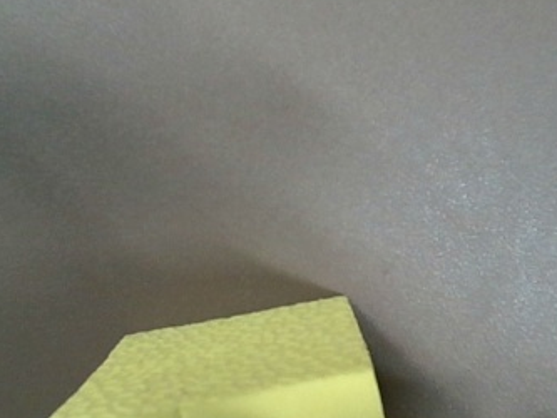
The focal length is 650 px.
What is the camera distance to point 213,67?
166mm

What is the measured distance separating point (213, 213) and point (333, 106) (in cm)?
4.2

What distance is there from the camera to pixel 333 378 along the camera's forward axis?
0.367 feet

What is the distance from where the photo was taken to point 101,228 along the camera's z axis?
0.170m

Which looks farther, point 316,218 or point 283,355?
point 316,218

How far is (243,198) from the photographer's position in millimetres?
169

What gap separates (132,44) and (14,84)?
32 mm

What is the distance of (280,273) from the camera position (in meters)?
0.170

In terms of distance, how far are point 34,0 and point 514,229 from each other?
0.138 metres

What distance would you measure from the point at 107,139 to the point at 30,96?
2.3 cm

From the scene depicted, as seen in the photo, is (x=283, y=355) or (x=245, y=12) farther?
(x=245, y=12)

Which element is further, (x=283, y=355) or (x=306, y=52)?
(x=306, y=52)

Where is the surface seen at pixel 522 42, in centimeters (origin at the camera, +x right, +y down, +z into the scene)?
(6.3, -4.3, 16.5)

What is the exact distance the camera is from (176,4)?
165 millimetres

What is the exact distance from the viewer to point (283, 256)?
0.170 metres

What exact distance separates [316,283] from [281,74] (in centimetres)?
5.5

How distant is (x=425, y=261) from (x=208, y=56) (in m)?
0.078

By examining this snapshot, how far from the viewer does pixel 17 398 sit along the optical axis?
6.82 inches

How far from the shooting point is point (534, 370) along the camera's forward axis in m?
0.171

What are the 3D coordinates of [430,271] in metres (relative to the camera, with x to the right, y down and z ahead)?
(0.040, 0.016, 0.169)

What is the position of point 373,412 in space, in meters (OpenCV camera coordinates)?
(0.016, 0.035, 0.111)
